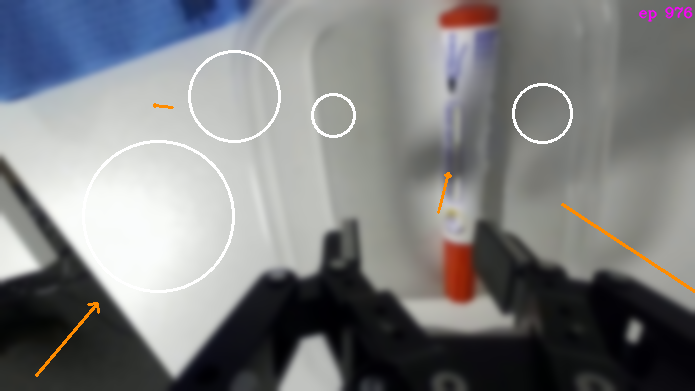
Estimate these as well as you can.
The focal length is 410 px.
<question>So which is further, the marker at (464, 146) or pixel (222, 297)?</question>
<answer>pixel (222, 297)</answer>
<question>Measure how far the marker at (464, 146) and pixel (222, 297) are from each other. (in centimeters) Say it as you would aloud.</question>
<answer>sixteen centimetres</answer>
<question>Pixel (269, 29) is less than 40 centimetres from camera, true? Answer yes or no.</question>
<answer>yes</answer>
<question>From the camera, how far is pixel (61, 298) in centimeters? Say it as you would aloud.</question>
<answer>one hundred fifty-five centimetres</answer>
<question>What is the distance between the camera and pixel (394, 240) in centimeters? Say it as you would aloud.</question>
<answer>twenty-two centimetres</answer>
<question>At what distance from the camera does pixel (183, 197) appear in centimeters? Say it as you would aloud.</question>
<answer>twenty-two centimetres</answer>
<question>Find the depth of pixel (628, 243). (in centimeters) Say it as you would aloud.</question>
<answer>twenty-one centimetres</answer>
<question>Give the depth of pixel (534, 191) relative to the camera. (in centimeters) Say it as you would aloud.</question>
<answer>twenty centimetres</answer>
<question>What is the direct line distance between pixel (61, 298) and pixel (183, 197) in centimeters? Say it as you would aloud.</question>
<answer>one hundred seventy-one centimetres</answer>
